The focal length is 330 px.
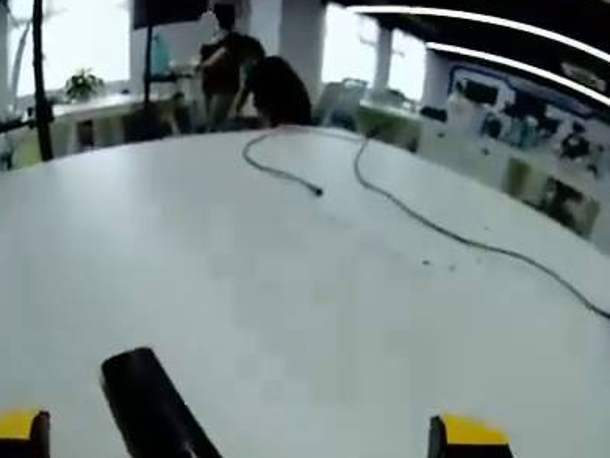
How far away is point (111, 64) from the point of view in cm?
315.5

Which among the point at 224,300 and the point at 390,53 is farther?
the point at 390,53

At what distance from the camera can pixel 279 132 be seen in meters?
0.976

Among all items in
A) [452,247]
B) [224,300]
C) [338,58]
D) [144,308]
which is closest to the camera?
[144,308]

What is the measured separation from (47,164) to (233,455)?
709mm

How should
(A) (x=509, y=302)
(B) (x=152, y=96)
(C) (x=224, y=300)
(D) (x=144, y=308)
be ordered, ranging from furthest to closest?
(B) (x=152, y=96) > (A) (x=509, y=302) > (C) (x=224, y=300) > (D) (x=144, y=308)

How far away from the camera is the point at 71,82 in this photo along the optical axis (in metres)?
2.155

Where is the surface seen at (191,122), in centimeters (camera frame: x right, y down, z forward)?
(-79.1, -79.2, 222.2)

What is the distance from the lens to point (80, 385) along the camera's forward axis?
15.4 centimetres

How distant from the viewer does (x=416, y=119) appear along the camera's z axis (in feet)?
8.480

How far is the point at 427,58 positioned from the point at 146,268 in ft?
21.232

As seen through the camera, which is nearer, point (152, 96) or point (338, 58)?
point (152, 96)

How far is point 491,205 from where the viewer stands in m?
0.649

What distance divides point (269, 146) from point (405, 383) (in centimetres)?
66.6

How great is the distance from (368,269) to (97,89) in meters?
3.239

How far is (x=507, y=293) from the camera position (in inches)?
13.25

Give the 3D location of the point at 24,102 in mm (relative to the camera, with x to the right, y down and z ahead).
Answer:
(-3011, -1568, 2515)

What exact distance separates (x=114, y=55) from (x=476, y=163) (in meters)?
3.943

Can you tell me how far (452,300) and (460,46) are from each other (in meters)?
6.030

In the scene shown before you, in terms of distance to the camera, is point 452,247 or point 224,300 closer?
point 224,300

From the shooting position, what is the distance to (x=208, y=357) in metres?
0.202

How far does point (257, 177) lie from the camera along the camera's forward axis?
1.817 ft

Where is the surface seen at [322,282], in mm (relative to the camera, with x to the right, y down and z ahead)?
(17, 49, 302)
